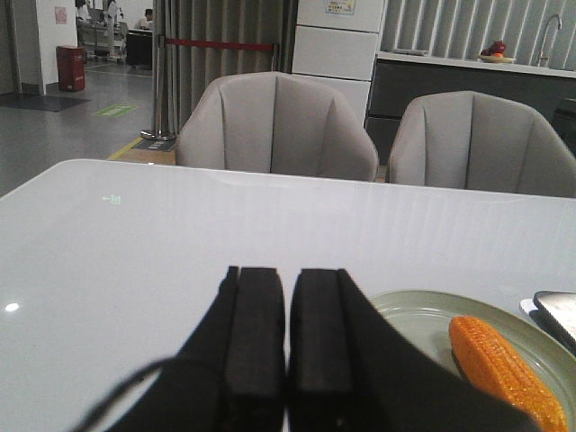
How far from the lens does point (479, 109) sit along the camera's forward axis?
1.20 metres

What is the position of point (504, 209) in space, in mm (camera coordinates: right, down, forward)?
(399, 24, 823)

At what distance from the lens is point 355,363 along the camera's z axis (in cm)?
7.8

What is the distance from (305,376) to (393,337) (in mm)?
18

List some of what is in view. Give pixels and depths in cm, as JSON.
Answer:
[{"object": "plate", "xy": [423, 315], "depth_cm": 44.8}]

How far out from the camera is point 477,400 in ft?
0.21

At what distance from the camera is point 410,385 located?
6.7 cm

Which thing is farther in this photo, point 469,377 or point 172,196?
point 172,196

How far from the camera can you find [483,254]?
629 mm

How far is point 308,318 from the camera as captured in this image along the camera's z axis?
93 millimetres

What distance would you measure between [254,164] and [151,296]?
0.72 metres

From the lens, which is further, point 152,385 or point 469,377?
point 469,377

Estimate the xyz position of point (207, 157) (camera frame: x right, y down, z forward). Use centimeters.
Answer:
(-19.8, -9.3, 107.3)

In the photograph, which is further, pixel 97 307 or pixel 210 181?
pixel 210 181

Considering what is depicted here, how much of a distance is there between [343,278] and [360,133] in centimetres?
102.8

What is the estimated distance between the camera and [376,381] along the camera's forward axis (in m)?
0.07

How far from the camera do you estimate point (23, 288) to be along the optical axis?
0.46 metres

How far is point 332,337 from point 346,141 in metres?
1.04
